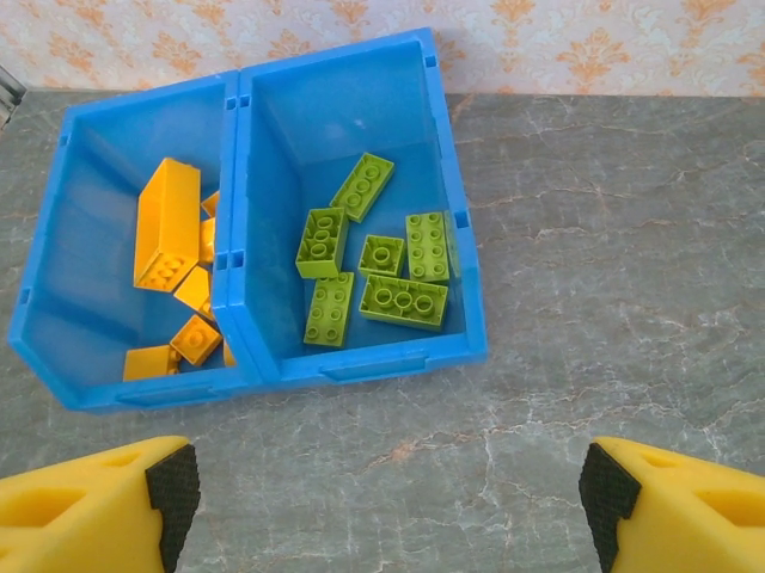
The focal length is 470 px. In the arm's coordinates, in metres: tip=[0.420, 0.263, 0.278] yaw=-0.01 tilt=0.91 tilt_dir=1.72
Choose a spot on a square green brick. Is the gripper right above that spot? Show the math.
Square green brick: at (384, 251)
Where the gripper would land: (459, 489)
Gap right in the image: about -0.049 m
Gap up in the image: about 0.179 m
Image right, in the arm's axes = (cos(yaw), sin(yaw)) = (cos(-0.01), sin(-0.01)) = (1.000, -0.010)
Image up, in the arm's axes = (-sin(yaw), cos(yaw)) = (0.010, 1.000)
Move = gap right * image right + gap up * image up = -0.049 * (1.000, -0.010) + 0.179 * (0.010, 1.000) = (-0.047, 0.179) m
Target = tip + move = (0.420, 0.263) + (-0.047, 0.179) = (0.373, 0.442) m
Distance to move = sqrt((-0.047)^2 + 0.179^2) = 0.185 m
Lined up (within 0.02 m)? 0.185 >= 0.02, so no
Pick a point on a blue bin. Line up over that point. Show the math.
Blue bin: at (323, 108)
Where the gripper would land: (459, 489)
Gap right in the image: about -0.092 m
Gap up in the image: about 0.293 m
Image right, in the arm's axes = (cos(yaw), sin(yaw)) = (cos(-0.01), sin(-0.01)) = (1.000, -0.010)
Image up, in the arm's axes = (-sin(yaw), cos(yaw)) = (0.010, 1.000)
Move = gap right * image right + gap up * image up = -0.092 * (1.000, -0.010) + 0.293 * (0.010, 1.000) = (-0.089, 0.294) m
Target = tip + move = (0.420, 0.263) + (-0.089, 0.294) = (0.331, 0.557) m
Distance to move = sqrt((-0.089)^2 + 0.294^2) = 0.307 m
Already lined up (within 0.02 m)? 0.307 >= 0.02, so no
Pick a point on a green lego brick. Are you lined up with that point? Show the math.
Green lego brick: at (373, 170)
Where the gripper would land: (459, 489)
Gap right in the image: about -0.060 m
Gap up in the image: about 0.267 m
Image right, in the arm's axes = (cos(yaw), sin(yaw)) = (cos(-0.01), sin(-0.01)) = (1.000, -0.010)
Image up, in the arm's axes = (-sin(yaw), cos(yaw)) = (0.010, 1.000)
Move = gap right * image right + gap up * image up = -0.060 * (1.000, -0.010) + 0.267 * (0.010, 1.000) = (-0.057, 0.268) m
Target = tip + move = (0.420, 0.263) + (-0.057, 0.268) = (0.363, 0.531) m
Distance to move = sqrt((-0.057)^2 + 0.268^2) = 0.274 m
Lined up (within 0.02 m)? 0.274 >= 0.02, so no
